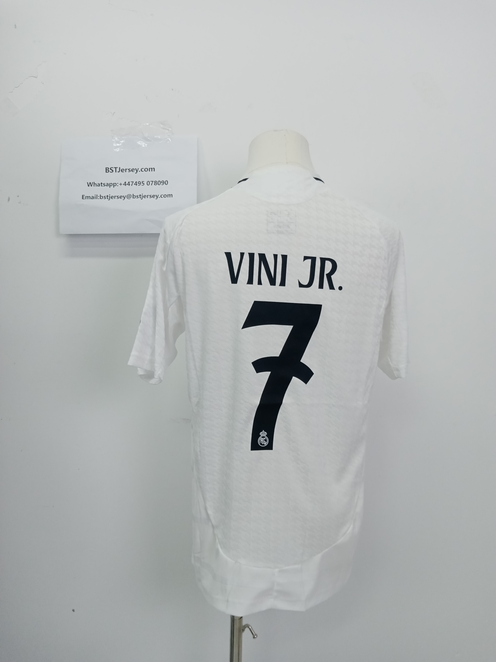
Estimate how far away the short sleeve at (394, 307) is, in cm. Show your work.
Edge pixels: (399, 236), (398, 378)
True size ≈ 27.5 cm
Apparent size = √((399 - 398)² + (378 - 236)²) = 142 px
Focal length ≈ 500 px
Depth = focal length × true size / apparent size = 500 × 27.5 / 142 = 96.8 cm
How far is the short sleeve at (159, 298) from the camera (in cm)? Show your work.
Edge pixels: (185, 215), (145, 379)
True size ≈ 31.3 cm
Apparent size = √((185 - 145)² + (379 - 215)²) = 169 px
Depth = focal length × true size / apparent size = 500 × 31.3 / 169 = 92.6 cm
